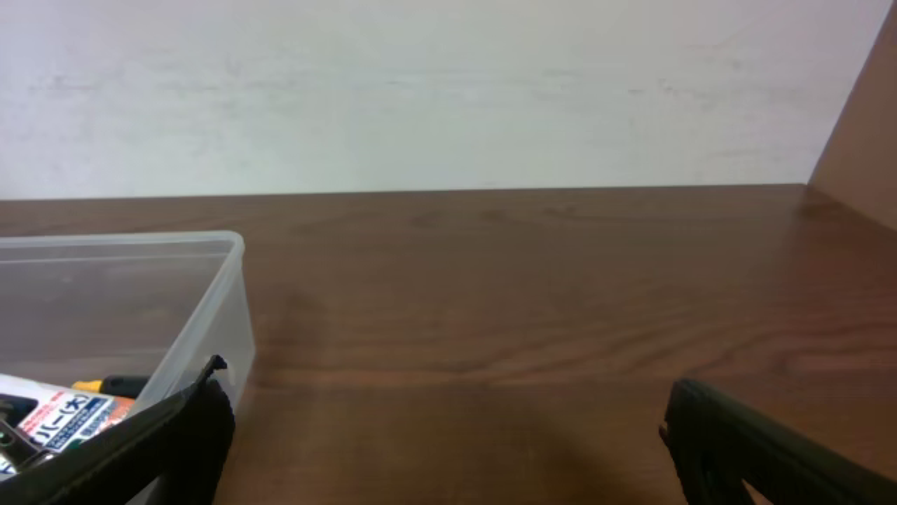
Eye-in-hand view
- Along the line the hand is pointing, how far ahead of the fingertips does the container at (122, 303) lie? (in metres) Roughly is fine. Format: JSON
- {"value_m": 0.21}
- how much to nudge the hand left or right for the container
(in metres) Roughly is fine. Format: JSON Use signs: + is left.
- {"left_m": 0.23}
